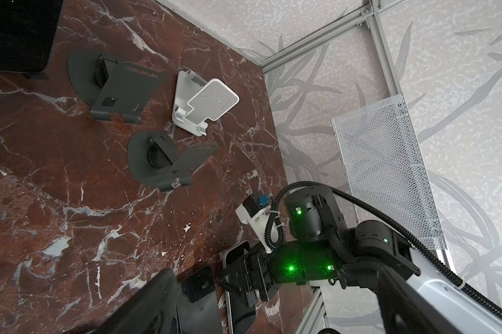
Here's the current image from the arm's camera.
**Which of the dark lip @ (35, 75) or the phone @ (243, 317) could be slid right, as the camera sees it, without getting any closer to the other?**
the phone

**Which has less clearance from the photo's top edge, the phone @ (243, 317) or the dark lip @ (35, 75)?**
the dark lip

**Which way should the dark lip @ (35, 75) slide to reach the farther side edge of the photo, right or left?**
right

